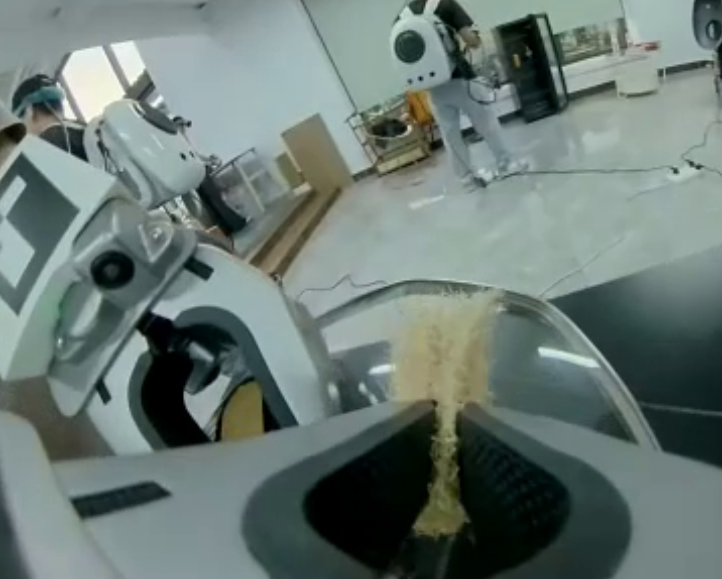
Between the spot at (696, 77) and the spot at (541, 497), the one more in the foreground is the spot at (541, 497).
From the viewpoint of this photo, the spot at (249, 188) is 3.73 m away.
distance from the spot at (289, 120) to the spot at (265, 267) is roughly 2.15 m
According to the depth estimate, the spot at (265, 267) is 2.76 m from the camera.
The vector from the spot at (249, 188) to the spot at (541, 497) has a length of 4.15 m.
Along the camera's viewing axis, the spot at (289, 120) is 3.67 m out.
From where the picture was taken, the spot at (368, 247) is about 2.22 m away.
